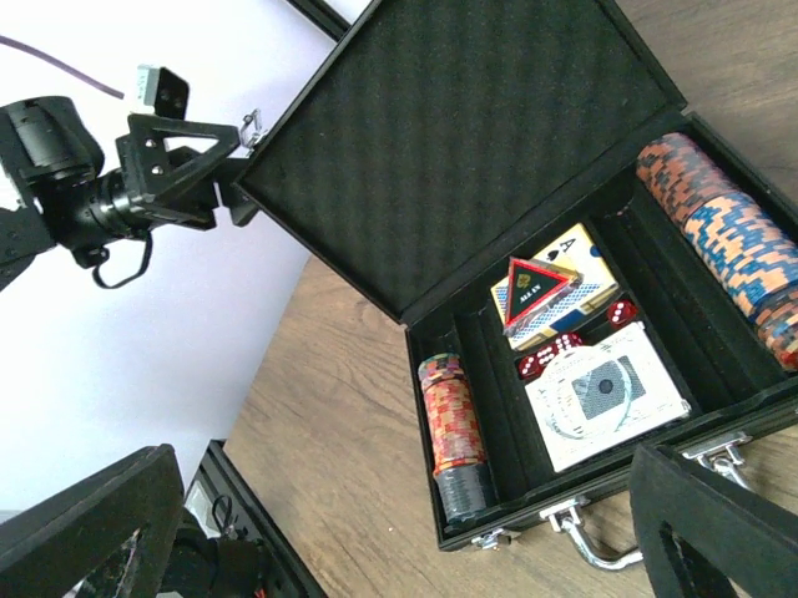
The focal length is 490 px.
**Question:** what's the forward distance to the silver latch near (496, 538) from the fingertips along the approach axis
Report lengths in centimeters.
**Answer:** 15.1

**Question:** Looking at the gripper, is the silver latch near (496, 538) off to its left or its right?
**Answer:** right

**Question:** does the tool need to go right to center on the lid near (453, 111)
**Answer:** Yes

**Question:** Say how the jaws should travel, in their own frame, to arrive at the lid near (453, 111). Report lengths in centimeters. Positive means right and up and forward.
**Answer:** (3.7, 4.5, 32.0)

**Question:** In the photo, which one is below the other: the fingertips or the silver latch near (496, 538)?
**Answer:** The silver latch near (496, 538)

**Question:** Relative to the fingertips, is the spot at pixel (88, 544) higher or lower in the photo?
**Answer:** Lower

